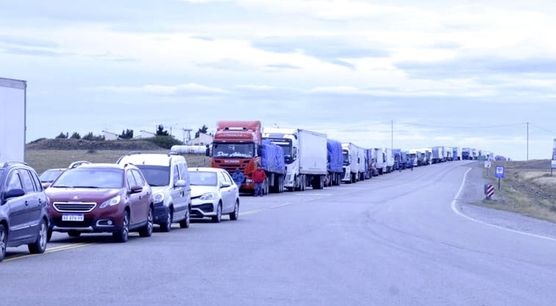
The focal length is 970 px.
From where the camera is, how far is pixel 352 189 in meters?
70.5

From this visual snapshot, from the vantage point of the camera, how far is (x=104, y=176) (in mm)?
21857

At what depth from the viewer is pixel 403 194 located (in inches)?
2276

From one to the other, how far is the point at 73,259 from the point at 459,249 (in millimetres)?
7977

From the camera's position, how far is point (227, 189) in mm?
30316

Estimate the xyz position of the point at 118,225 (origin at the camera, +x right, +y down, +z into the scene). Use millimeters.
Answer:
(-3363, 1532, 20611)

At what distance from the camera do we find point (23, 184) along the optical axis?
17.6 m

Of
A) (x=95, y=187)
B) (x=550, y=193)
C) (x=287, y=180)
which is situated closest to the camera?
(x=95, y=187)

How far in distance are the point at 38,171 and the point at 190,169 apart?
105 feet

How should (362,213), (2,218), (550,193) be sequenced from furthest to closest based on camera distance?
(550,193) > (362,213) > (2,218)

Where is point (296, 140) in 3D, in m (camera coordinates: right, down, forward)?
(1.25, -0.85, 64.50)

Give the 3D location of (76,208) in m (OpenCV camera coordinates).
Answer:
(-4.22, 1.17, 20.48)

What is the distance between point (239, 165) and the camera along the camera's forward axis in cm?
5318

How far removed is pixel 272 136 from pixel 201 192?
3516cm

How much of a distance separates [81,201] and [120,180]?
1389 millimetres

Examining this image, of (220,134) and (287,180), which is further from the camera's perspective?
(287,180)

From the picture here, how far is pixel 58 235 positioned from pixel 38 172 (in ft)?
115

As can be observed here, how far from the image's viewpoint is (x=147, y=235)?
23.1 m

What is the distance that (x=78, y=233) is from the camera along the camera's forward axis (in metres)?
22.3

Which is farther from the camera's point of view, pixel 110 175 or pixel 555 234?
pixel 555 234

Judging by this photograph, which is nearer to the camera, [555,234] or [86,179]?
[86,179]

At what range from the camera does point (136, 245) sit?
20579 millimetres

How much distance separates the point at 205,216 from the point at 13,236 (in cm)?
1264
